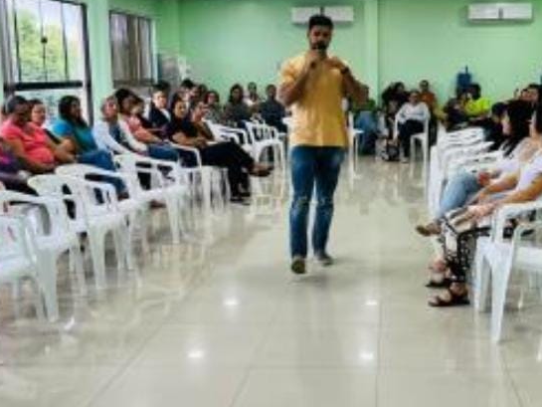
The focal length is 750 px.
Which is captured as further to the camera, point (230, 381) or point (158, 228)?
point (158, 228)

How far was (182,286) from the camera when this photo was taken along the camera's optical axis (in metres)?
4.21

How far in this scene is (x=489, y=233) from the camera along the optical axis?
141 inches

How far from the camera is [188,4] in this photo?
43.6ft

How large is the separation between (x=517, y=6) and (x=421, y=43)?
5.70 feet

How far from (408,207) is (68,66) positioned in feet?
17.2

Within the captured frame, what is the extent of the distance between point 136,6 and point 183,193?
23.4ft

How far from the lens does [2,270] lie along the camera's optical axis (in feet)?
10.7

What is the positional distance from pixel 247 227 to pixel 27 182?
169cm

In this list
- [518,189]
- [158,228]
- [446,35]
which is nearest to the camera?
[518,189]

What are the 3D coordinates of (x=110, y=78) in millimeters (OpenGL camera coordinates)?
(-2143, 1688, -10220)

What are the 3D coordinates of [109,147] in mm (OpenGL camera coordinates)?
(-1290, 450, -6126)

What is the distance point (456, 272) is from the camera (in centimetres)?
373

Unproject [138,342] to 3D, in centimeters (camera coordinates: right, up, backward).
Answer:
(-57, -61, -333)

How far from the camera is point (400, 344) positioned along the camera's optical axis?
10.4ft

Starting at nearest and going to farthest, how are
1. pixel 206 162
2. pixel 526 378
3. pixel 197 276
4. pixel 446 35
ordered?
pixel 526 378 → pixel 197 276 → pixel 206 162 → pixel 446 35

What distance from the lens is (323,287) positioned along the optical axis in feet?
13.4

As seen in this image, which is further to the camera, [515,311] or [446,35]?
[446,35]

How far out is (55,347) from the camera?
331 cm

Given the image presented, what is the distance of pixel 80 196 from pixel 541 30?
10.5m

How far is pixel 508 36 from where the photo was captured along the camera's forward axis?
12.7 metres

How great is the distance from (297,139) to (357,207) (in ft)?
7.71

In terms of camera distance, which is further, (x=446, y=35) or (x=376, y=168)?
(x=446, y=35)
